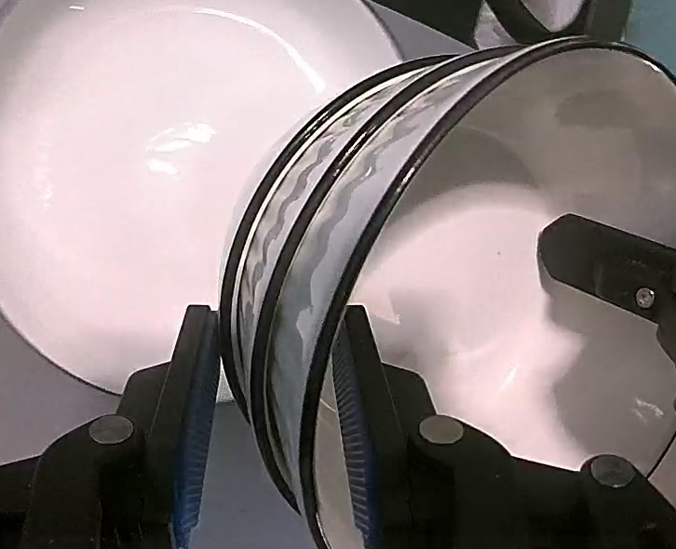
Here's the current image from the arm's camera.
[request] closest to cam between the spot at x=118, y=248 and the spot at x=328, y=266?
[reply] The spot at x=328, y=266
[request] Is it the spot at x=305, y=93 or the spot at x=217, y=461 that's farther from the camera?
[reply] The spot at x=217, y=461
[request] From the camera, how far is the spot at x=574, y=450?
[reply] 152 millimetres
